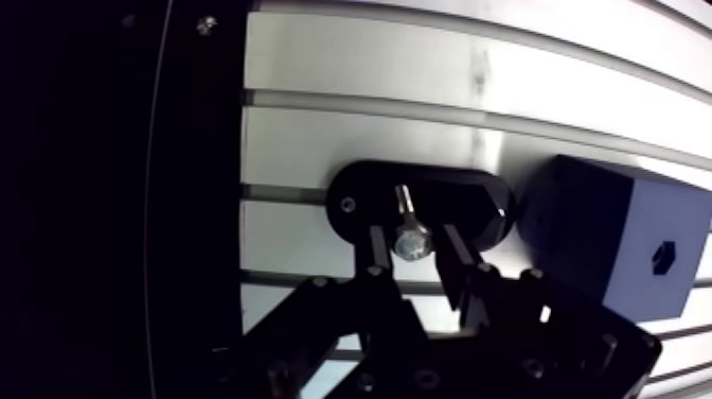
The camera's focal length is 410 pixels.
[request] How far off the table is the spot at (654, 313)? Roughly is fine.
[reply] About 0.07 m
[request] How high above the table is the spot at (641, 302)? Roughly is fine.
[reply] About 0.07 m
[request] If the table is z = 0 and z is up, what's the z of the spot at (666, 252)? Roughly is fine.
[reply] About 0.06 m
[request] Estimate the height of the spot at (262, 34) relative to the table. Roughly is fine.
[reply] About 0.00 m
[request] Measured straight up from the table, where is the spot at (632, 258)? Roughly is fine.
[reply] About 0.07 m
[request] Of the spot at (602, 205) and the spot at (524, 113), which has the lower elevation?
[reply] The spot at (524, 113)
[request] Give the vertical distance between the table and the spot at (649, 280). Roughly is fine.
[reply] About 0.07 m
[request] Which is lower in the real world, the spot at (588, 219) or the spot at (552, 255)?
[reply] The spot at (552, 255)
